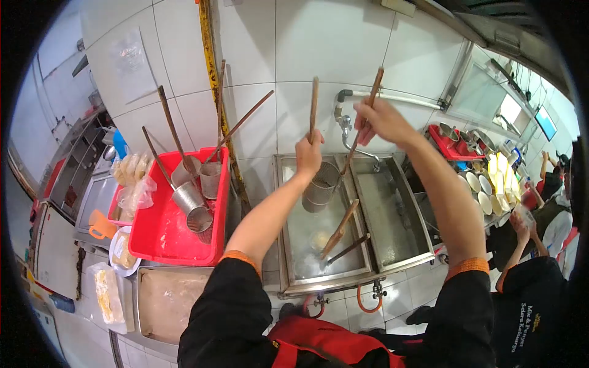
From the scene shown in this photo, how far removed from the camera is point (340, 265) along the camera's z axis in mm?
639

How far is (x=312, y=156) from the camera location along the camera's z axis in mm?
450

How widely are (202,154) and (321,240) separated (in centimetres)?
57.4

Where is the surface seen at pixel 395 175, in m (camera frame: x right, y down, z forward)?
(0.562, -0.043, 0.966)

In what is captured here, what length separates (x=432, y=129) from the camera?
31.86 inches

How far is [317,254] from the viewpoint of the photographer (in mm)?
671

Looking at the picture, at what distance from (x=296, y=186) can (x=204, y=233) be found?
347mm

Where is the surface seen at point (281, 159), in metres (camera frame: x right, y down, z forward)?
(-0.068, -0.108, 0.866)

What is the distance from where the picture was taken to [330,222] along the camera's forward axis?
2.438 feet

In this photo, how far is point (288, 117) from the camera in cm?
73.5

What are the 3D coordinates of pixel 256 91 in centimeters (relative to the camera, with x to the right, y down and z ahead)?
(-14.5, -33.7, 62.6)

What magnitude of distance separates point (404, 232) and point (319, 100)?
2.341 ft

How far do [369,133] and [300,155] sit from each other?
0.178 m

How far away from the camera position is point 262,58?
52.4 centimetres

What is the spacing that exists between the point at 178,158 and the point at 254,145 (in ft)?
1.141

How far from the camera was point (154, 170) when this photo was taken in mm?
605

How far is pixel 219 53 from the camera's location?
0.462 m

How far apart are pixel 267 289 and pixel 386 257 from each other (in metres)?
0.921
